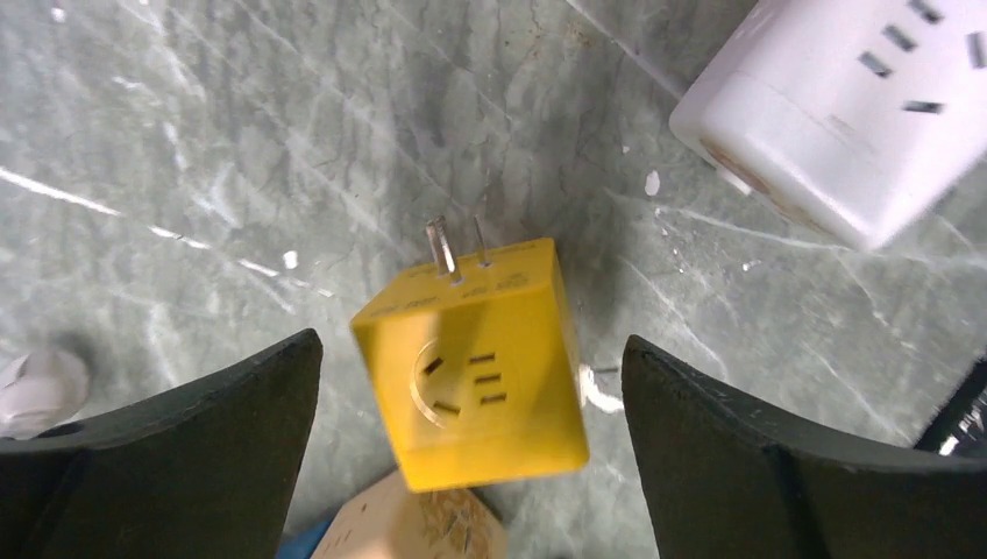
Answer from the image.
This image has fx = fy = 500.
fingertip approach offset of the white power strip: 21 millimeters
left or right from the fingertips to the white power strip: Right
